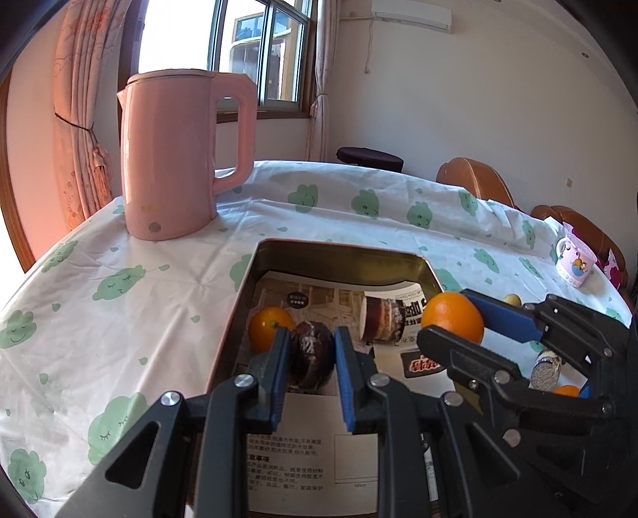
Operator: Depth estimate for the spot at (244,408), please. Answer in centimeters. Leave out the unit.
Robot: 6.8
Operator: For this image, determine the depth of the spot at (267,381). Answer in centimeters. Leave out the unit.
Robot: 7.8
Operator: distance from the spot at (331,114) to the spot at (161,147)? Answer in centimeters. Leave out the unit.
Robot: 245.0
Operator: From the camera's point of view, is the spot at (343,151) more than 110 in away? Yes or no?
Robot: no
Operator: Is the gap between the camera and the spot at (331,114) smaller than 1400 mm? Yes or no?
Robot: no
